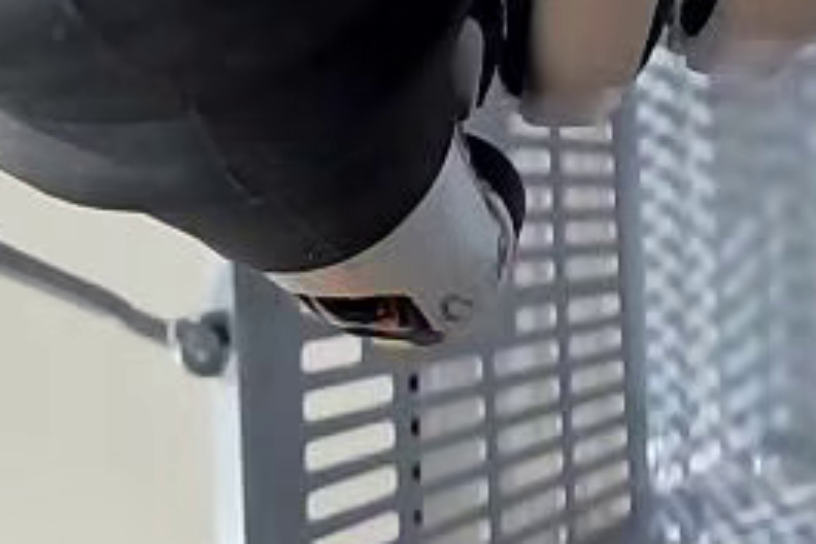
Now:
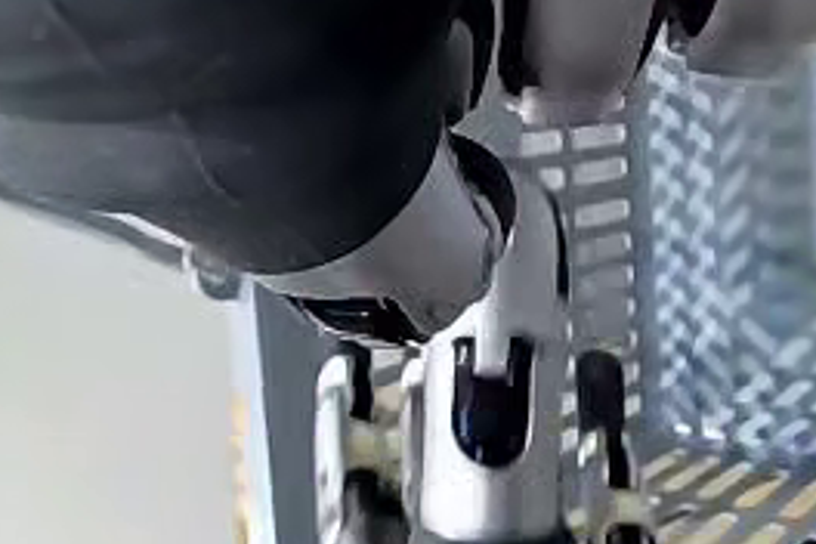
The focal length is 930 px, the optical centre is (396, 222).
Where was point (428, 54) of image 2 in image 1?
on the gripper
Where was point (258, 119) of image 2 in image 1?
on the gripper
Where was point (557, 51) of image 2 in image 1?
on the gripper
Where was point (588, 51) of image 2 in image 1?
on the gripper
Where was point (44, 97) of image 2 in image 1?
on the gripper
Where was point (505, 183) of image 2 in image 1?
on the gripper
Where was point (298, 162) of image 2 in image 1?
on the gripper
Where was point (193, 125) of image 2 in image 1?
on the gripper
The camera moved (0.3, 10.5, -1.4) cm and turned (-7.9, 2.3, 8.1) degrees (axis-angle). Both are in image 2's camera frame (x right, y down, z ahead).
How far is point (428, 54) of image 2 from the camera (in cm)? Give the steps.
Same point in image 1: it moves with the camera, so can't triangulate
Depth by eye ~ 7.5 cm
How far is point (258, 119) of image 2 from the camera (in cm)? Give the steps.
Same point in image 1: it moves with the camera, so can't triangulate
Depth by eye ~ 6.8 cm
